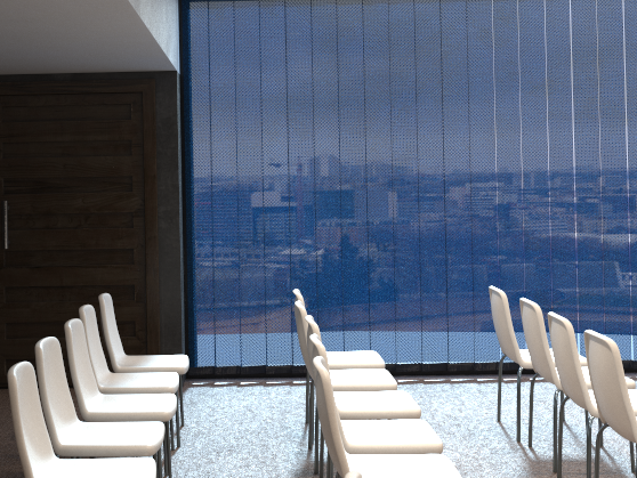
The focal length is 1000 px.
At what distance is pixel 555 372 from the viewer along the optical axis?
5.63 metres

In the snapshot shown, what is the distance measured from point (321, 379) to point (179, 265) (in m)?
4.10

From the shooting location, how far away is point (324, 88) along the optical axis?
7.94m

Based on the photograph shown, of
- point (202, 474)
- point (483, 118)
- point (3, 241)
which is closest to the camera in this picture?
point (202, 474)

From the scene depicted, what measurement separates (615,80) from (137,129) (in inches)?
149

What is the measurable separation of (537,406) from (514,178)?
6.17 feet

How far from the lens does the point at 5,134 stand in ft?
24.9

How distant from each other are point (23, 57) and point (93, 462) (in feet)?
11.3

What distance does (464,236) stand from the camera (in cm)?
810

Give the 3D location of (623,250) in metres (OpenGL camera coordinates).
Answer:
(2.39, -0.08, -8.19)

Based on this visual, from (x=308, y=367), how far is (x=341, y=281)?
96.0 inches

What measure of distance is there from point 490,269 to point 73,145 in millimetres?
3431

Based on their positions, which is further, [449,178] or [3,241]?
[449,178]

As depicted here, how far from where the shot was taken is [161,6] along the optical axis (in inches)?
250

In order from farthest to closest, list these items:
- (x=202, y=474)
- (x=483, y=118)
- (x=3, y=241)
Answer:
(x=483, y=118) → (x=3, y=241) → (x=202, y=474)

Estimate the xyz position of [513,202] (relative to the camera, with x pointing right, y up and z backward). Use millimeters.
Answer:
(1531, 299, -8109)

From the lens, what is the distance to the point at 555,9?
8024 mm

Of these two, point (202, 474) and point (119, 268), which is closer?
point (202, 474)

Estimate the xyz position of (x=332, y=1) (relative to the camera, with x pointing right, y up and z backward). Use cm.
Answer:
(12, 190, -792)

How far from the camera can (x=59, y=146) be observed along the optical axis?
25.1 ft

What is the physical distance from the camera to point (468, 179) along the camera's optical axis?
8080 mm

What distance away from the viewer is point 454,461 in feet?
19.1
